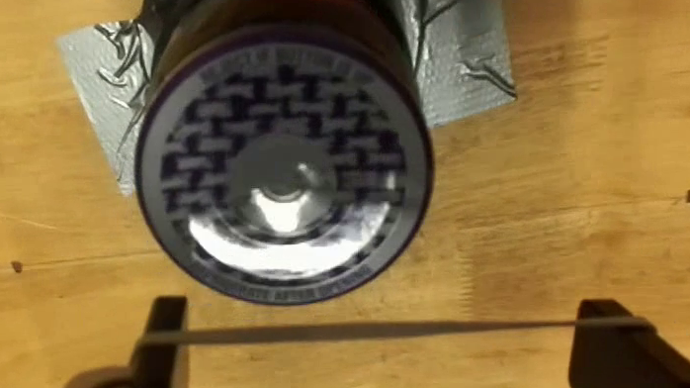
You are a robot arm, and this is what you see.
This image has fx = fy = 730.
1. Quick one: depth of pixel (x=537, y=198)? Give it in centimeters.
32.2 cm from the camera.
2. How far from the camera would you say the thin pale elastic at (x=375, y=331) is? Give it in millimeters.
The camera is 341 mm from the thin pale elastic at (x=375, y=331).
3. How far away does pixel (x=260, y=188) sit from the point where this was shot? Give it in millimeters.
It's 161 mm away.
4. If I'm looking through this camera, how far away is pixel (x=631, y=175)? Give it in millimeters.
Its depth is about 321 mm.
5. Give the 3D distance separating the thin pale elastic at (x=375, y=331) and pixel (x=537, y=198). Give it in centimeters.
Straight line: 9.3 cm.
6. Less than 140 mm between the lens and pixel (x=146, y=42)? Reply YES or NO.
NO.
